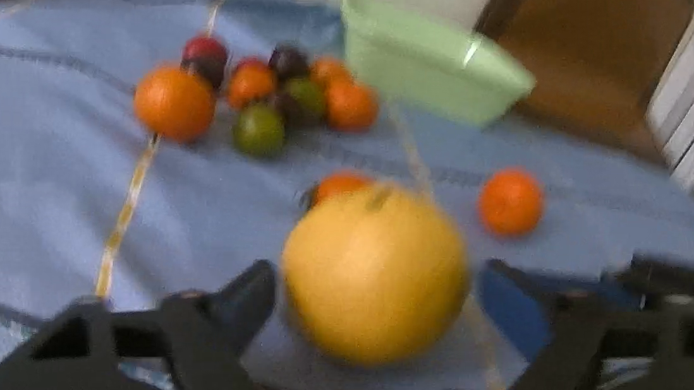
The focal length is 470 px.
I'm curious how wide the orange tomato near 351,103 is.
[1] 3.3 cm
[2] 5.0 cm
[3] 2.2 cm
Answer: 1
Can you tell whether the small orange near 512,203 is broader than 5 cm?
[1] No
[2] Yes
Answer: 1
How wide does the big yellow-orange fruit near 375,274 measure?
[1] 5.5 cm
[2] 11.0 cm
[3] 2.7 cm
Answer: 1
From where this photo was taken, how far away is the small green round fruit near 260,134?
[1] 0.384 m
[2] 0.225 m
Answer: 2
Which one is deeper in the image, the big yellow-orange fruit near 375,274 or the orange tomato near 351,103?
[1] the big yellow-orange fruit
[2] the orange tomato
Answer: 2
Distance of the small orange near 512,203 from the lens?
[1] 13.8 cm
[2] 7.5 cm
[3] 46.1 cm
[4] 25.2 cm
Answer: 4
